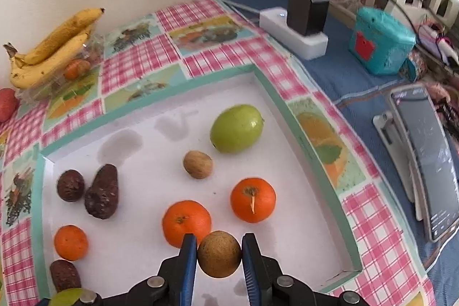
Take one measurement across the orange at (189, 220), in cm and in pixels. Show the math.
Physical size ≈ 3.8 cm
Edges: (162, 230), (210, 214)
Apparent size = sqrt((210 - 162)^2 + (230 - 214)^2) = 51 px
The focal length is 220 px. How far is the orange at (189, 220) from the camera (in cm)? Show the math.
Distance = focal length * physical size / apparent size = 220 * 3.8 / 51 = 16.4 cm
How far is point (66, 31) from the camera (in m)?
0.249
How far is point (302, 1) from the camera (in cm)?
19.0
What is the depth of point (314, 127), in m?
0.214
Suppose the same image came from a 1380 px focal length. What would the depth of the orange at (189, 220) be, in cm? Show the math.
Distance = focal length * physical size / apparent size = 1380 * 3.8 / 51 = 102.8 cm
